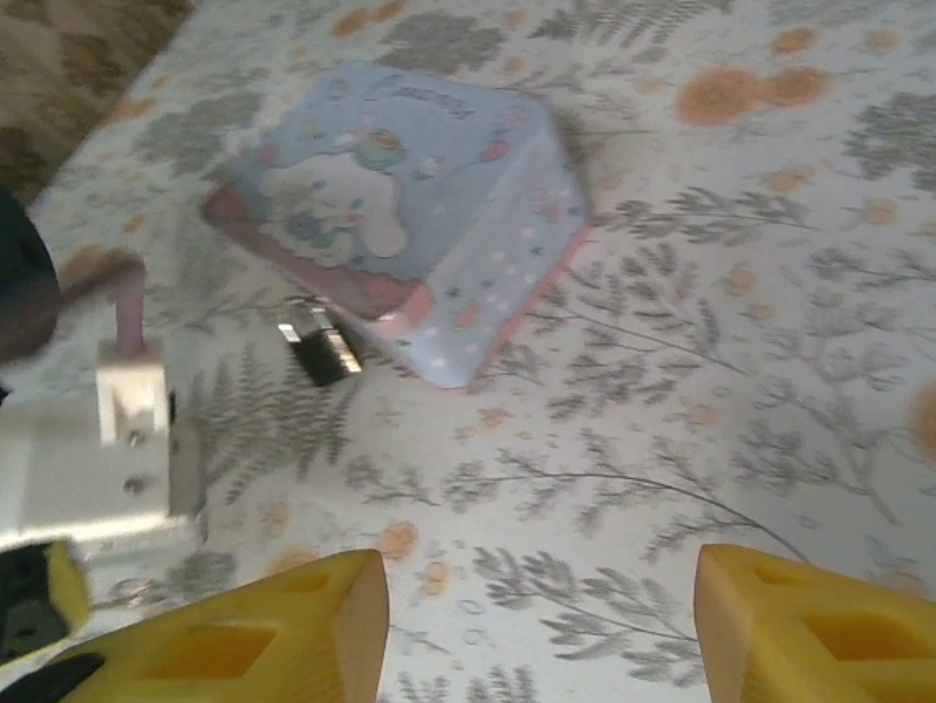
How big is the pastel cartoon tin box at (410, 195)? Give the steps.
Real span ≈ 12.9 cm
Opposite edges: (326, 305), (492, 89)
Apparent span = √((492 - 326)² + (305 - 89)²) = 272 px
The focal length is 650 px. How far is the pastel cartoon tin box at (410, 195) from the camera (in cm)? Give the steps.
Depth = focal length · real span / apparent span = 650 · 12.9 / 272 = 30.8 cm
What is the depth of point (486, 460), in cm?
29.7
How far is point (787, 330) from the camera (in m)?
0.28
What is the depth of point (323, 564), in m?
0.08
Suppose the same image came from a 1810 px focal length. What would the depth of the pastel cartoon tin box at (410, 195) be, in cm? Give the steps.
Depth = focal length · real span / apparent span = 1810 · 12.9 / 272 = 85.8 cm
